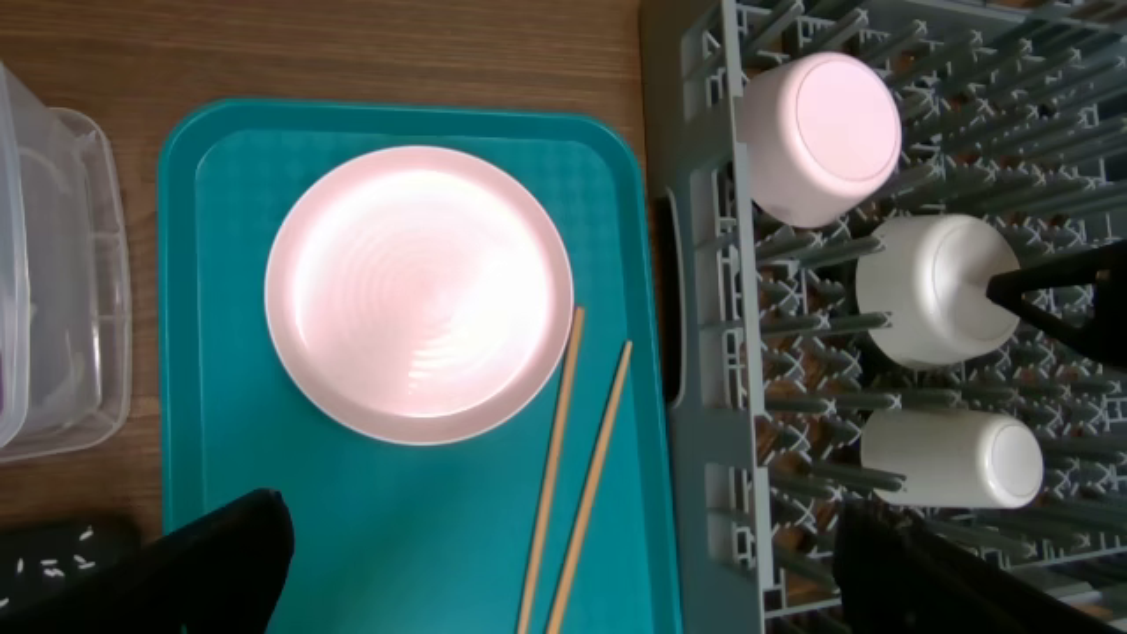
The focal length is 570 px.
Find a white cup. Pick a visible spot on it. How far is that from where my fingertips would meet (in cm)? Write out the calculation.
Where the fingertips would meet: pixel (559, 521), depth ≈ 9.5 cm
White cup: pixel (964, 455), depth ≈ 35.5 cm
Ahead = object depth − fingertip depth = 35.5 − 9.5 = 26.0 cm
Right of the fingertips ≈ 25.1 cm
Down from the fingertips ≈ 5.2 cm
Straight-line distance = √(ahead² + right² + down²) = √(26.0² + 25.1² + 5.2²) = 36.5 cm
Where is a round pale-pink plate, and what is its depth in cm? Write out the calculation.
Pixel: (419, 298)
Edges: (312, 187), (526, 402)
Size in pixels = √((526 − 312)² + (402 − 187)²) = 303 px
Physical size ≈ 18.7 cm
Distance from the camera = focal length × physical size / size in pixels = 570 × 18.7 / 303 = 35.2 cm
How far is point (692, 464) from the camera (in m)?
0.378
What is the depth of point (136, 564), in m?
0.066
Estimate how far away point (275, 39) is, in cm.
36.4
